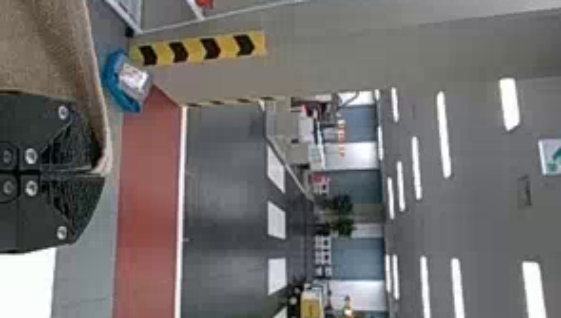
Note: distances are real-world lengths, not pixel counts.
Euclidean the spot at pixel (107, 238)–the spot at pixel (154, 61):
1.03 m
nearer item, the spot at pixel (263, 178) vs the spot at pixel (291, 198):
the spot at pixel (263, 178)
the spot at pixel (432, 119) camera distance:
7.36 m
which nearer the spot at pixel (293, 143) or the spot at pixel (107, 238):
the spot at pixel (107, 238)
the spot at pixel (154, 61) depth (from camera):
2.34 m
measured depth of the spot at pixel (527, 143):
3.65 m
